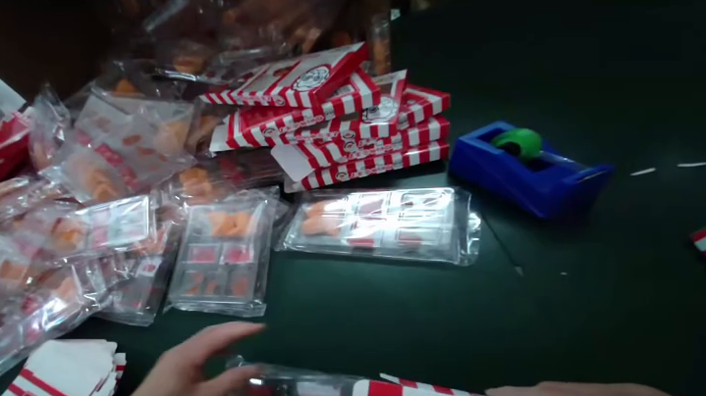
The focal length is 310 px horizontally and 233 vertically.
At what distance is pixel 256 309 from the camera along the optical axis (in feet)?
1.103

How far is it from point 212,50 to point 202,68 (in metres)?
0.068

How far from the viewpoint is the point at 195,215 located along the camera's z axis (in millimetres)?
443

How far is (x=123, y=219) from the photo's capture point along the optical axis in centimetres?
43.2

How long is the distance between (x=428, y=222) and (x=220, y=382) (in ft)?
1.073

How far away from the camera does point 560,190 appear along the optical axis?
1.267ft

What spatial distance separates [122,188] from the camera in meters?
0.462

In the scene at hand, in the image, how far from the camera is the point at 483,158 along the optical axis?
0.432m

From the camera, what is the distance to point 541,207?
0.405m

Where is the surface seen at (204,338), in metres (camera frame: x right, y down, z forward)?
(-0.118, 0.150, 0.208)

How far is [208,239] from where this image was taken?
403 millimetres

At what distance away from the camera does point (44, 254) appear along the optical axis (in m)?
0.364

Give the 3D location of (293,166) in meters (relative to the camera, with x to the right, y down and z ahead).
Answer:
(-0.099, -0.068, 0.518)

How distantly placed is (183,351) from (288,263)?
184 millimetres

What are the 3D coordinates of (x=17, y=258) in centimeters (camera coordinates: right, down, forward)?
(-50.5, 10.6, 34.3)

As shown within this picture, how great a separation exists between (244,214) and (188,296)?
173mm

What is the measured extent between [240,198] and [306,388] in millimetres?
348
